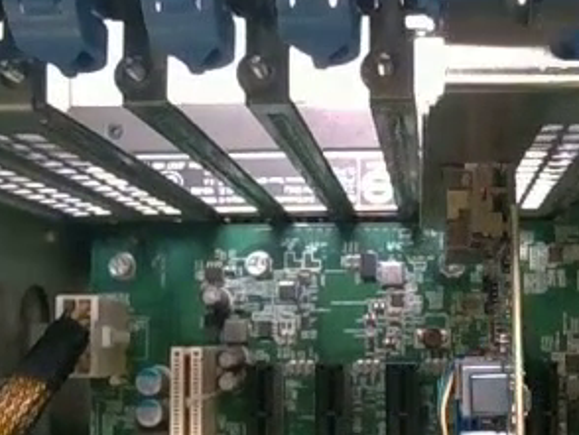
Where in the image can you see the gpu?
(481, 434)

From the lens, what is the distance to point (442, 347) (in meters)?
0.23

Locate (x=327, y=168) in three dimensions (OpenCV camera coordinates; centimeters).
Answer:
(0.9, -1.1, 18.1)

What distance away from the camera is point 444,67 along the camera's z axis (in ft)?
0.40

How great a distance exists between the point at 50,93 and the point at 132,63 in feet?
0.05

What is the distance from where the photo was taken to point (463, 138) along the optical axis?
140 mm

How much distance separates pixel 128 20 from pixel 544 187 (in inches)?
4.21

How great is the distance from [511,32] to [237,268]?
5.40 inches

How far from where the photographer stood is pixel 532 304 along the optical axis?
0.732 ft

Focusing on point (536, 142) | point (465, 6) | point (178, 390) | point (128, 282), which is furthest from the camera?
point (128, 282)

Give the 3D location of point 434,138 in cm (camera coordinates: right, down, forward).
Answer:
(2.6, -1.4, 14.1)

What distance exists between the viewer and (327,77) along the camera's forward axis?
133 mm

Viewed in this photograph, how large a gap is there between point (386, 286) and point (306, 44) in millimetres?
121

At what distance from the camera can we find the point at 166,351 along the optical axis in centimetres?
24.0

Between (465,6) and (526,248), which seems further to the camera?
(526,248)

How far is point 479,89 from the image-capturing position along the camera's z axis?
122 mm

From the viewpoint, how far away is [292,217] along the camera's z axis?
0.779 feet

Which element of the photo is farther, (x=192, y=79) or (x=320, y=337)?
(x=320, y=337)
